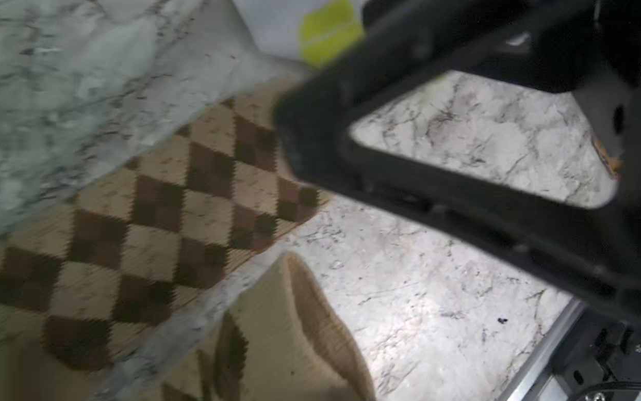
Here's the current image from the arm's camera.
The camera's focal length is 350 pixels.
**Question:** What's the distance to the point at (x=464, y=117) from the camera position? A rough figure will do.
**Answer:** 242 mm

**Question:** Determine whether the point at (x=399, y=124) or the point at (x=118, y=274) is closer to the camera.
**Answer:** The point at (x=118, y=274)

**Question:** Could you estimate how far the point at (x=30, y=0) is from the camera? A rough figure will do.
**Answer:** 198 mm

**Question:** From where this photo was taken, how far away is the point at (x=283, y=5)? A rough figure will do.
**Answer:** 210 mm

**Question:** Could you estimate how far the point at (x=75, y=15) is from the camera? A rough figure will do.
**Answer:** 201 mm

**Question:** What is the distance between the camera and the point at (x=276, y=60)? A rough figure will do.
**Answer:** 219 mm

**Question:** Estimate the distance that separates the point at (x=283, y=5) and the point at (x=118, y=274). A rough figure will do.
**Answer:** 161 mm

